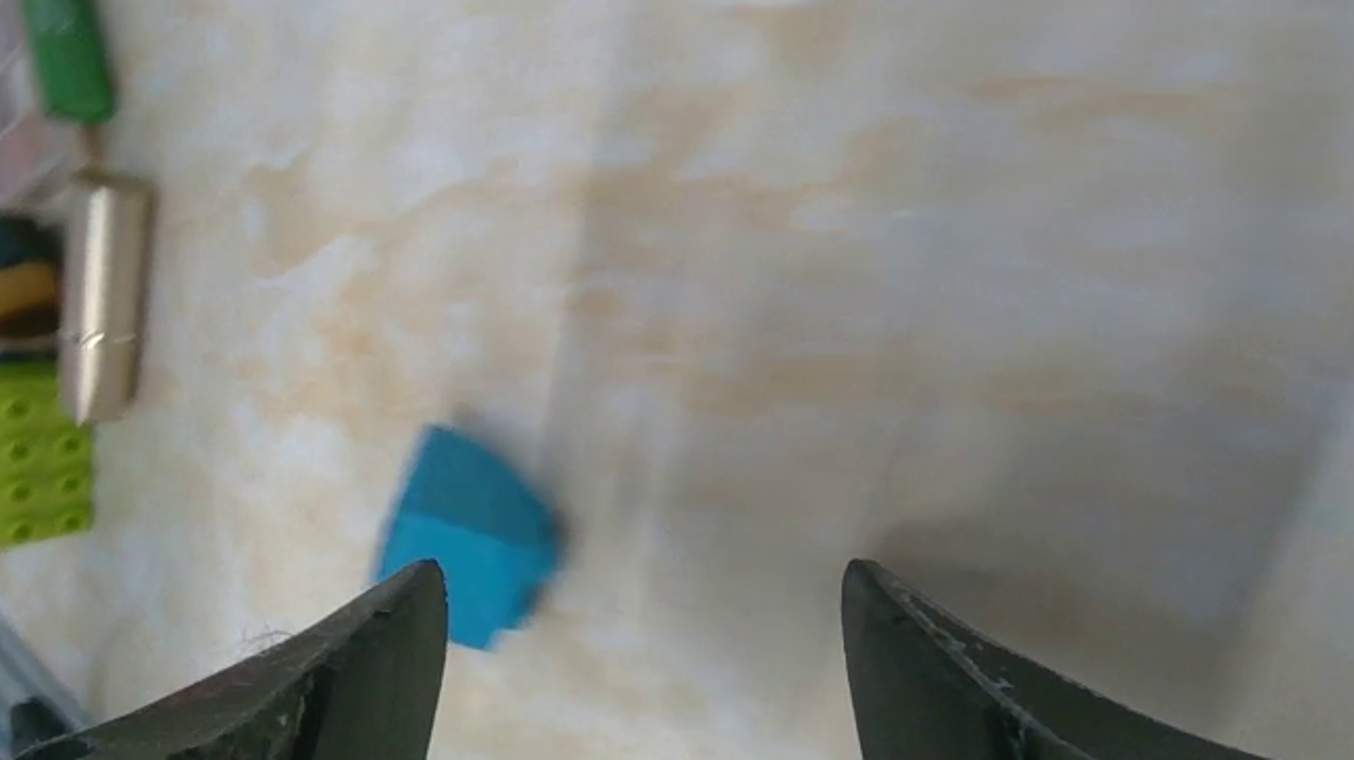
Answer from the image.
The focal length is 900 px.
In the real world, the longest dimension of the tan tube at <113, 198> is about 3 in.
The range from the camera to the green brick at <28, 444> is 12 in.
